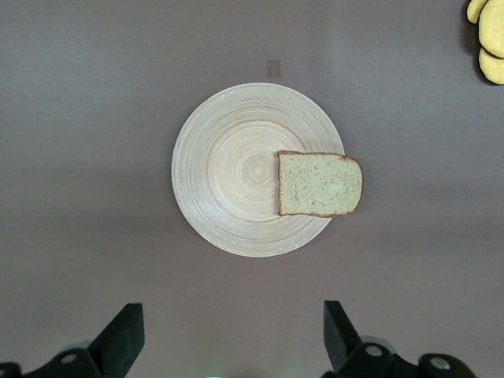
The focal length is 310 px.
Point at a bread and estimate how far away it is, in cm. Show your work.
Location: (319, 183)
Opposite edges: (278, 182), (362, 186)
Size in the image = sqrt((362 - 278)**2 + (186 - 182)**2) = 84 px
Real size ~ 14.1 cm
Depth = focal length * real size / size in the image = 310 * 14.1 / 84 = 52.0 cm
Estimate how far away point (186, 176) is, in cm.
53.3
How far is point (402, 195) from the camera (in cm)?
57.2
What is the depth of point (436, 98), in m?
0.53
